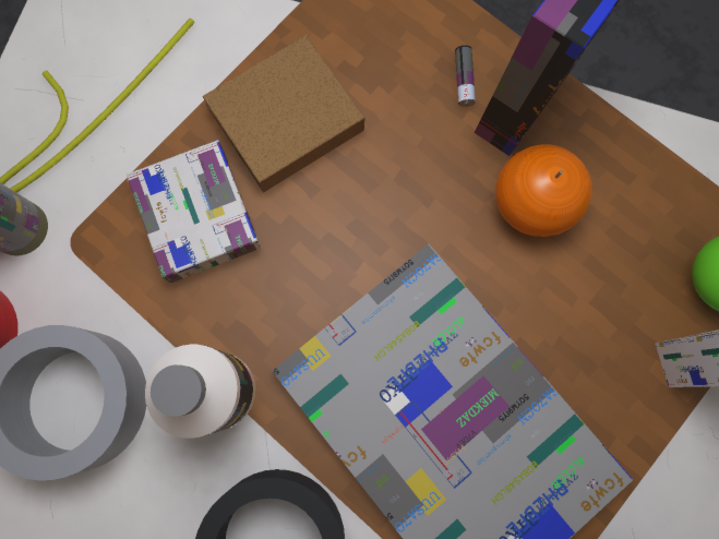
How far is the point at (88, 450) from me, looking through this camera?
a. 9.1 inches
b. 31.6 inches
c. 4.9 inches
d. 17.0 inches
d

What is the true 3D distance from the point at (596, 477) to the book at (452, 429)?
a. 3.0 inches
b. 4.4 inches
b

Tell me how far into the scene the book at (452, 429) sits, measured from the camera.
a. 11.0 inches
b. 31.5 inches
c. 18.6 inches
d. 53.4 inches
c

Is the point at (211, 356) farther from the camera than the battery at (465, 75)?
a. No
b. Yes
a

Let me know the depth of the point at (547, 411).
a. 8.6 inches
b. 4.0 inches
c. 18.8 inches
c

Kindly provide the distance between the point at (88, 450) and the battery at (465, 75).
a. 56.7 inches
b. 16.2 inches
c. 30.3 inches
b

